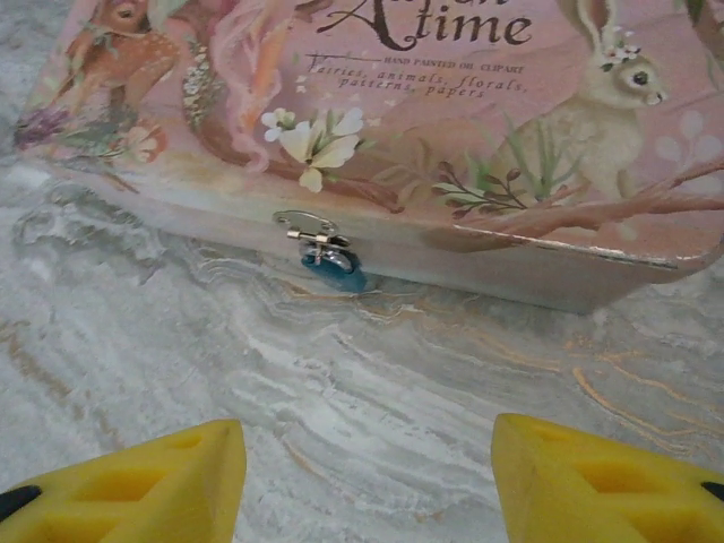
What lateral and vertical jog brings the TCP onto the line toward the clasp located at 308,225? Report lengths in cm.
Left 1.9cm and up 2.3cm
Where in the image can you see the box?
476,125
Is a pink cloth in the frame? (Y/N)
N
